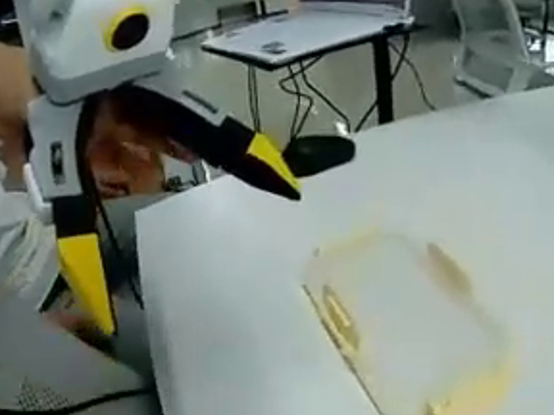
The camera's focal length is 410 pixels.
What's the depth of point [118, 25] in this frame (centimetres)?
That's 17.9 cm.
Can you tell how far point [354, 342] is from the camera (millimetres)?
I'd estimate 274 mm.
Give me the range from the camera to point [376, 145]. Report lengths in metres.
I'd say 0.542 m.
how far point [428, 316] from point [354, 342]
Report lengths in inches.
I get 2.5 in.
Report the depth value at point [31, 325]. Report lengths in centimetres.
Close to 24.6 cm.
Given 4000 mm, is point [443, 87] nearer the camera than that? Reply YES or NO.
YES.
